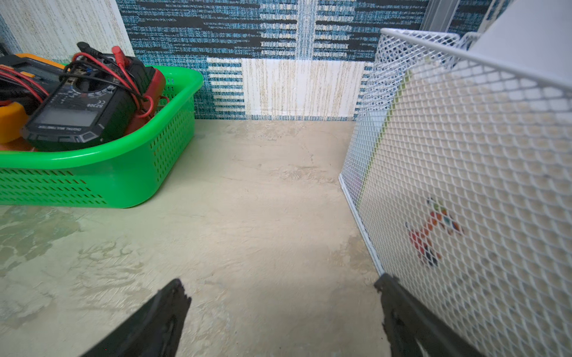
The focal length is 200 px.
- The black multimeter at (x=84, y=115): lateral and vertical shift needed to align the TCP? A rough figure will do.
- Translate 18 centimetres to the left and 5 centimetres up.
- teleop check: sideways distance from claw to the green basket at (x=114, y=174)? A rough figure will do.
- Should be 17 centimetres to the left.
- Tell me how much farther the gripper must advance to line up with the green basket at (x=114, y=174). A rough figure will do.
- Estimated 12 centimetres.
- how far forward must the claw go to be level with the black multimeter at (x=84, y=115)
A rough figure will do.
- About 12 centimetres, forward only.
